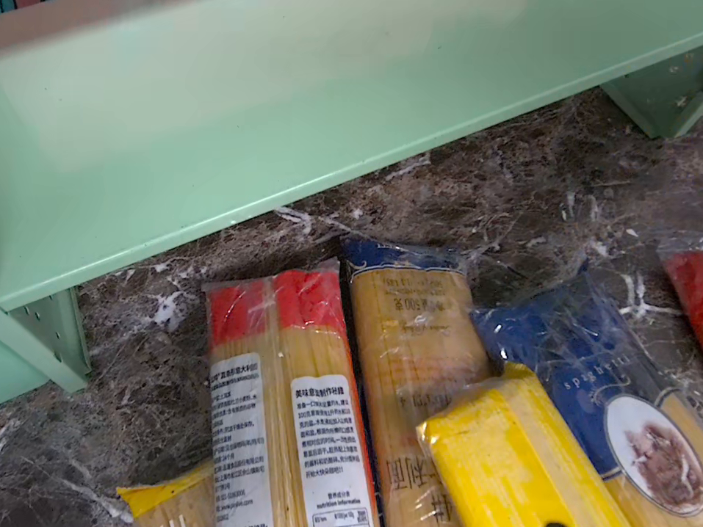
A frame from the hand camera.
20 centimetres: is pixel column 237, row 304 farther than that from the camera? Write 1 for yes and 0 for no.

1

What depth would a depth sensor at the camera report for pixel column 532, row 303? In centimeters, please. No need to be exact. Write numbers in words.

thirty-one centimetres

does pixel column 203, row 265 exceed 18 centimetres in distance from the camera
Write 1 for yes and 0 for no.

1

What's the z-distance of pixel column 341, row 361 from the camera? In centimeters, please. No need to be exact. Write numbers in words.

twenty-eight centimetres

